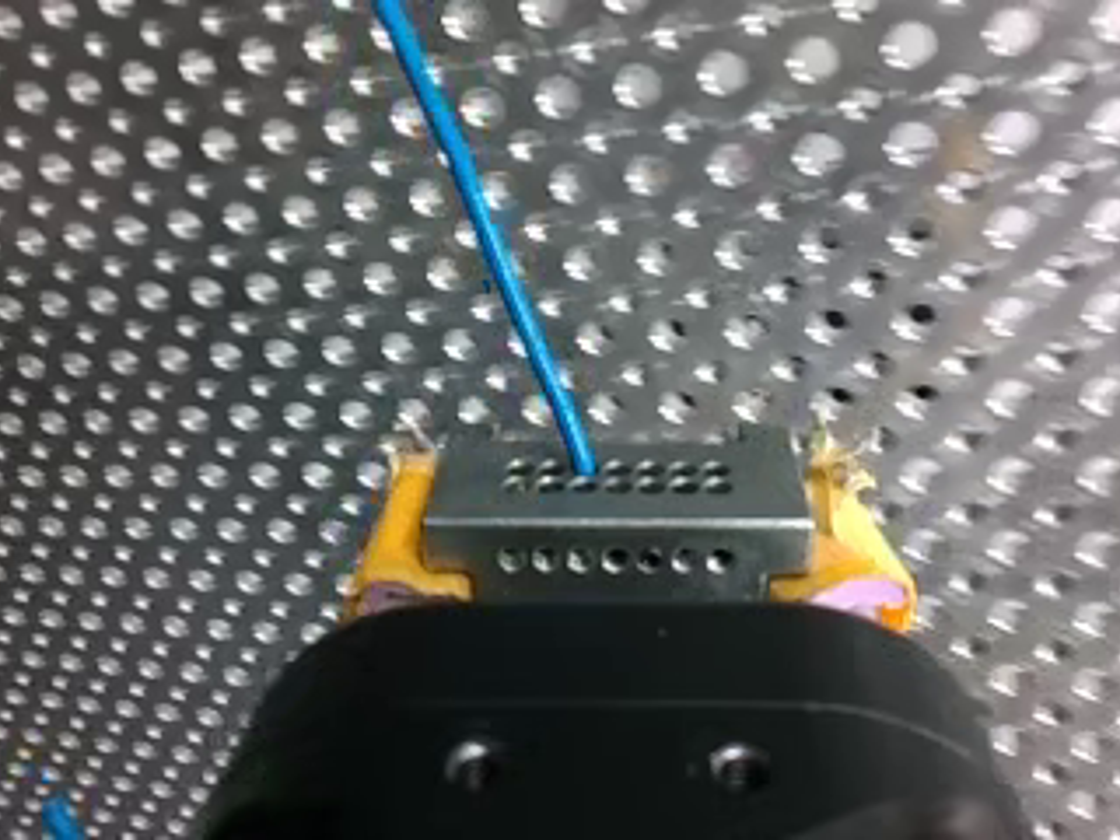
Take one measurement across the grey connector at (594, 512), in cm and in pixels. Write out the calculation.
Physical size ~ 4.4 cm
Endpoints: (425, 512), (810, 512)
Size in the image = 810 - 425 = 385 px
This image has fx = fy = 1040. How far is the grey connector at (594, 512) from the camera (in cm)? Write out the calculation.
Depth = focal length * physical size / size in the image = 1040 * 4.4 / 385 = 11.9 cm
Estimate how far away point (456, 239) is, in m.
0.27
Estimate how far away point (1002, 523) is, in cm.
25.5
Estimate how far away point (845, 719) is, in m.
0.08
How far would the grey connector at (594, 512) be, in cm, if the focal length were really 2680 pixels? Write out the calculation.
Depth = focal length * physical size / size in the image = 2680 * 4.4 / 385 = 30.6 cm
